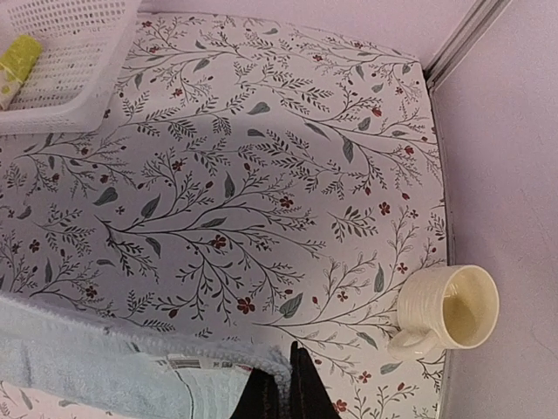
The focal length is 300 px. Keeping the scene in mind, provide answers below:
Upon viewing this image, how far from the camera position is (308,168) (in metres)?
0.365

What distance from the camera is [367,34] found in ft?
1.469

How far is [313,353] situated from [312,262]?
0.104 m

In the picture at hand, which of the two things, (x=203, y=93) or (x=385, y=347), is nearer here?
(x=385, y=347)

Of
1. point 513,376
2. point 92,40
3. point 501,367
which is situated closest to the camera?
point 513,376

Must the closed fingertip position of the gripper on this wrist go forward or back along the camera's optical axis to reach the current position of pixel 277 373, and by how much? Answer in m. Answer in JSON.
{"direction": "back", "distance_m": 0.018}

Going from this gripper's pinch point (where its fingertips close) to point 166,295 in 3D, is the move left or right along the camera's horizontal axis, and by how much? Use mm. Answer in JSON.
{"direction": "left", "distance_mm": 125}

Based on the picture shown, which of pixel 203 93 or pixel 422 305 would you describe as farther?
pixel 203 93

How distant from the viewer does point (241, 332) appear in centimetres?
29.7

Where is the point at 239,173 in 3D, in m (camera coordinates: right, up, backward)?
(-0.049, 0.041, -0.350)

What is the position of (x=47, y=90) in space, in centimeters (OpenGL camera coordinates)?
(-36.8, 18.5, -34.4)

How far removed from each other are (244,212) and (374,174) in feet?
0.580

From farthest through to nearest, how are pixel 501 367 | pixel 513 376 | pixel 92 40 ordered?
pixel 92 40 > pixel 501 367 > pixel 513 376

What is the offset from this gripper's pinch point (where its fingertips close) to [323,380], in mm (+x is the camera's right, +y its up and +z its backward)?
(47, -140, -199)

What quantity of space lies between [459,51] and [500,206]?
11.13 inches

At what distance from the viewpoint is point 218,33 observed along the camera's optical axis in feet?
1.367

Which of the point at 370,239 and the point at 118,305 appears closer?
the point at 118,305

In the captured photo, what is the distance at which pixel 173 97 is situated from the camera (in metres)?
0.369

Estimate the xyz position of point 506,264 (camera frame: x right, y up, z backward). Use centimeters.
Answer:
(28.8, -7.3, -29.9)

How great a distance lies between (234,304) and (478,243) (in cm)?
33.9

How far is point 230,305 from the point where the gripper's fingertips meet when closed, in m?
0.224

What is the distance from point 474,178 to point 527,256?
151 millimetres

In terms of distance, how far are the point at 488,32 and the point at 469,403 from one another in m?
0.548

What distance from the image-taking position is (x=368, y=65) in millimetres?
440

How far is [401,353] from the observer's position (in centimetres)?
26.7

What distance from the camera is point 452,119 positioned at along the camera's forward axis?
0.438m

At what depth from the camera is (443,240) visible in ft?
1.196
